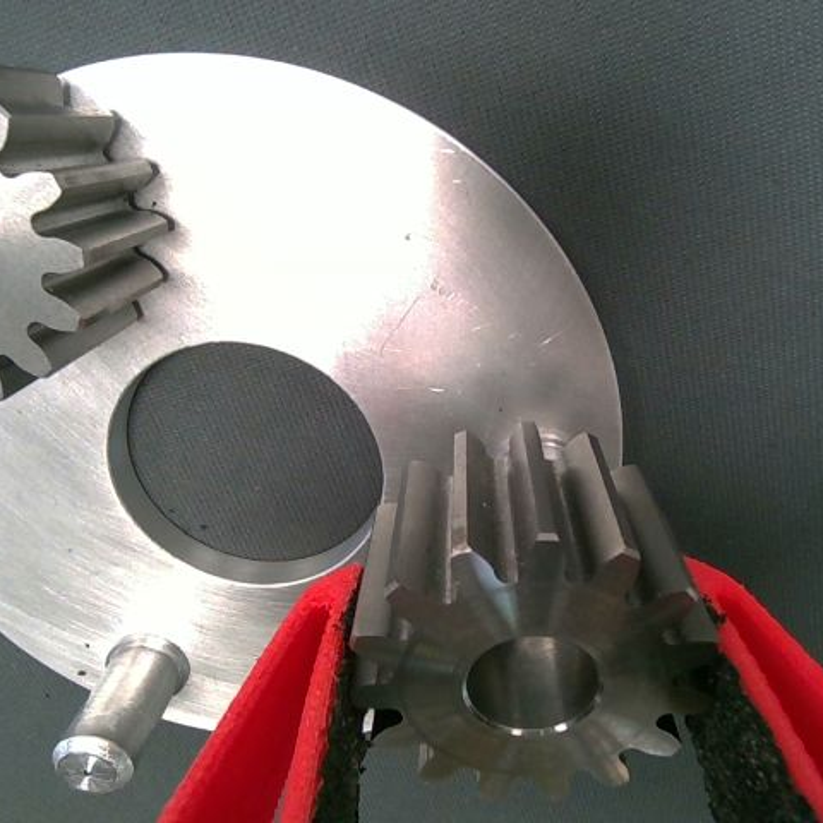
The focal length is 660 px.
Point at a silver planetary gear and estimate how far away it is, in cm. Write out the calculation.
Pixel: (534, 626)
Edges: (363, 581), (714, 647)
Span in the image = √((714 - 363)² + (647 - 581)²) = 357 px
Physical span ≈ 4.1 cm
Distance from the camera = focal length · physical span / span in the image = 660 · 4.1 / 357 = 7.6 cm
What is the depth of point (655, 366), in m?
0.121
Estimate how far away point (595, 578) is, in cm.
7.0
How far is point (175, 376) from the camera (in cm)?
12.3
